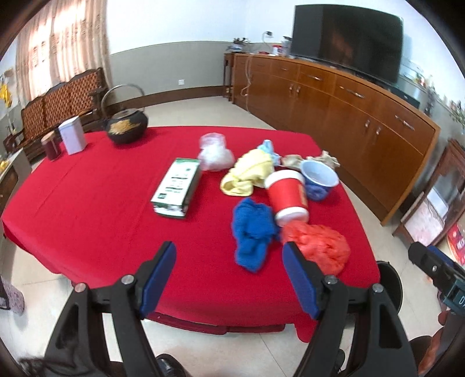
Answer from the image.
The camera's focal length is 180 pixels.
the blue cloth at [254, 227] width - 2.3 inches
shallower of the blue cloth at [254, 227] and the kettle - The blue cloth
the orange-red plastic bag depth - 8.2 inches
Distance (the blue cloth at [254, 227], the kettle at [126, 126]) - 17.9 inches
